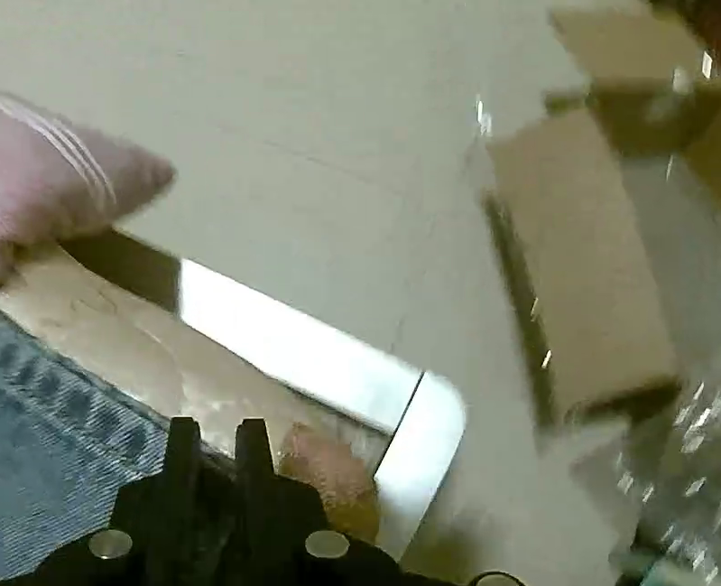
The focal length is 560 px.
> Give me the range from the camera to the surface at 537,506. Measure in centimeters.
Estimated at 59.0 cm.
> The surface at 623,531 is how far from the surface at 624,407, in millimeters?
About 155 mm apart.
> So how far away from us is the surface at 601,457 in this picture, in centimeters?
Maybe 61.1 cm.
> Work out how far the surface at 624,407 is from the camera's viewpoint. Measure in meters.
Depth: 0.627 m.
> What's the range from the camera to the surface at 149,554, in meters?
About 0.073 m from the camera.
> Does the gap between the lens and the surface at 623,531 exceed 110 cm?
No
